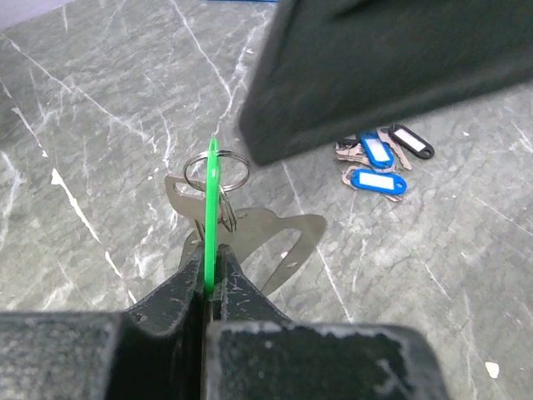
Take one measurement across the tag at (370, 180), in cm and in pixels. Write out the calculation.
True size ~ 5.0 cm
Endpoints: (350, 177), (406, 186)
Size in pixels = sqrt((406 - 350)**2 + (186 - 177)**2) = 57 px
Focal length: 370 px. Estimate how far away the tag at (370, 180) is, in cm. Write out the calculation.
Distance = focal length * true size / size in pixels = 370 * 5.0 / 57 = 32.5 cm
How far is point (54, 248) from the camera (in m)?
0.31
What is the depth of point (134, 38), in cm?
46.4
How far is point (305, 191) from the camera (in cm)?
32.9
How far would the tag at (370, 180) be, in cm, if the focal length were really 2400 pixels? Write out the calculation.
Distance = focal length * true size / size in pixels = 2400 * 5.0 / 57 = 210.5 cm
